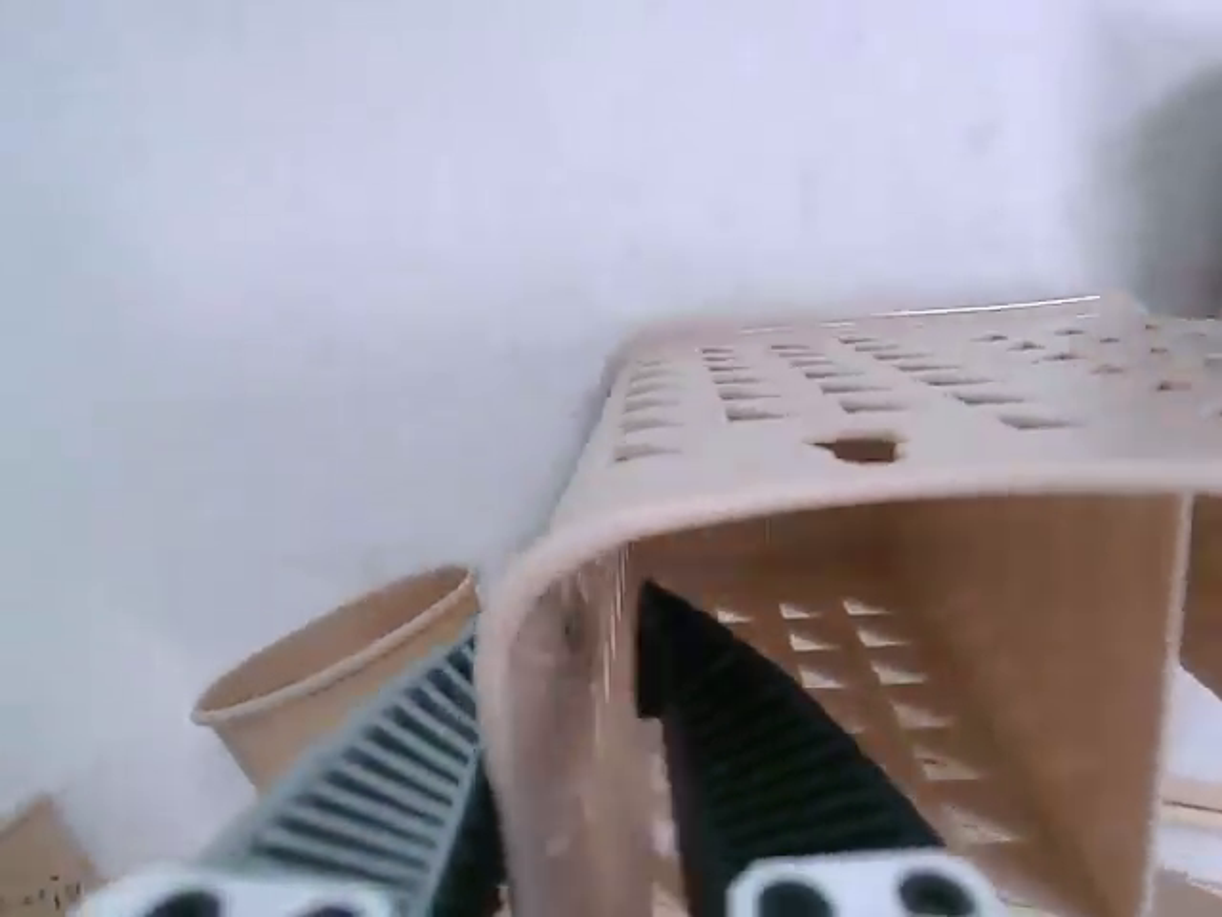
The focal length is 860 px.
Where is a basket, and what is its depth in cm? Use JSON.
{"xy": [298, 686], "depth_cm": 18.4}
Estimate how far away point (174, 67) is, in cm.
25.4
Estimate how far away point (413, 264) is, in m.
0.25
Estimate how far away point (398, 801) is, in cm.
8.8
